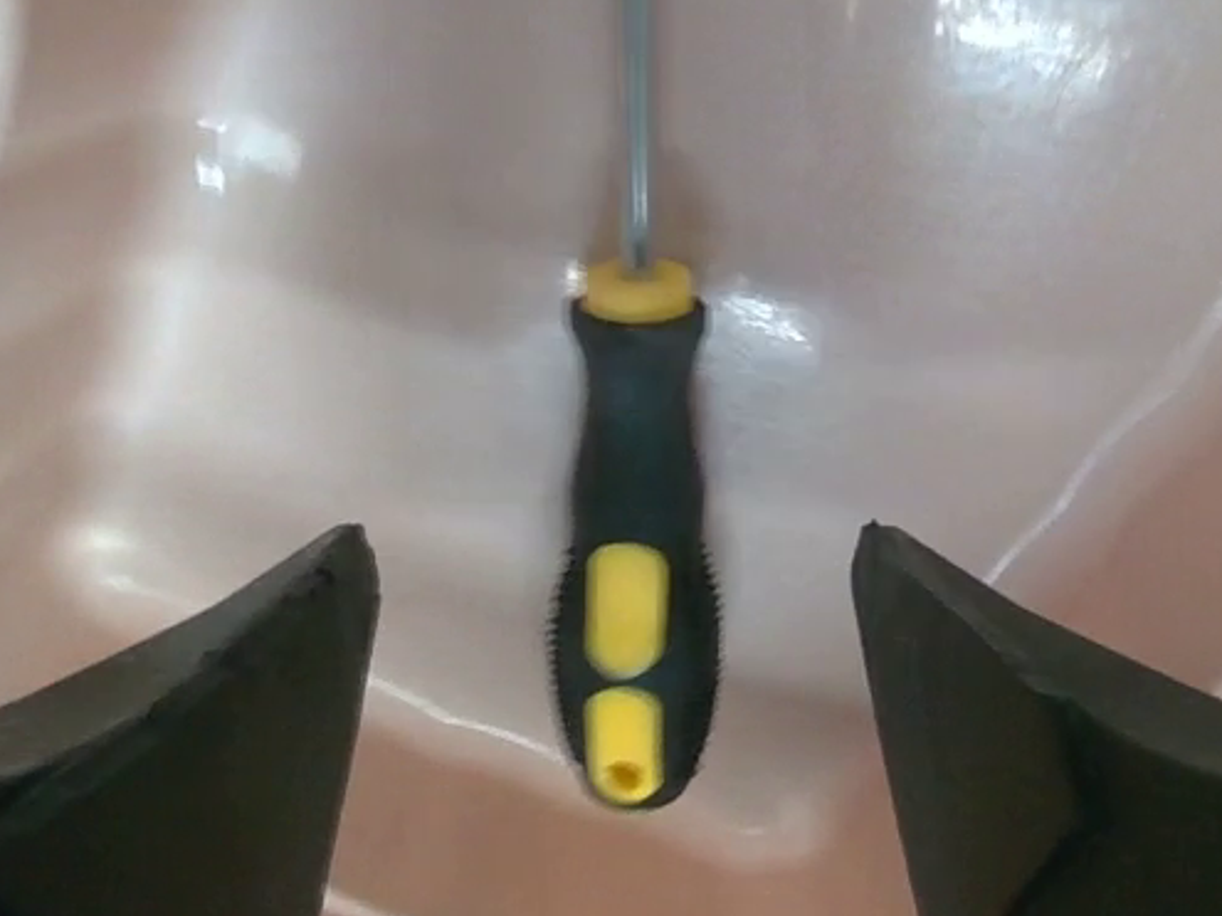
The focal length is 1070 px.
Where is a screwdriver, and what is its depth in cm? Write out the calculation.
Pixel: (638, 606)
Edge pixels: (569, 313), (704, 313)
Apparent size = 704 - 569 = 135 px
True size ~ 2.0 cm
Depth = focal length * true size / apparent size = 1070 * 2.0 / 135 = 15.9 cm
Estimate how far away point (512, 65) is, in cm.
14.6
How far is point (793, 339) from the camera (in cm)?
16.4
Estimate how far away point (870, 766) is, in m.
0.211
